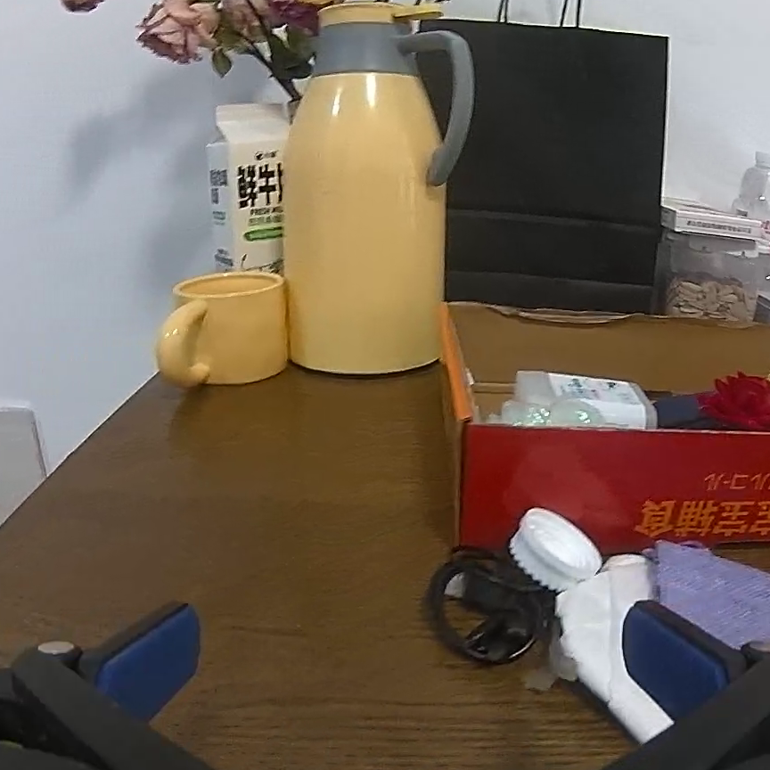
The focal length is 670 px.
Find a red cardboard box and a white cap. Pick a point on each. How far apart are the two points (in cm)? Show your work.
Red cardboard box: pixel (636, 488), depth ≈ 29.9 cm
White cap: pixel (552, 549), depth ≈ 27.8 cm
Difference across the image ≈ 5.1 cm
Depth difference = 29.9 − 27.8 = 2.1 cm
Distance = √(difference across the image² + depth difference²) = √(5.1² + 2.1²) = 5.5 cm
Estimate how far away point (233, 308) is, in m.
0.506
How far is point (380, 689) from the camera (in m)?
0.241
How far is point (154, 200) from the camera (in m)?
0.750
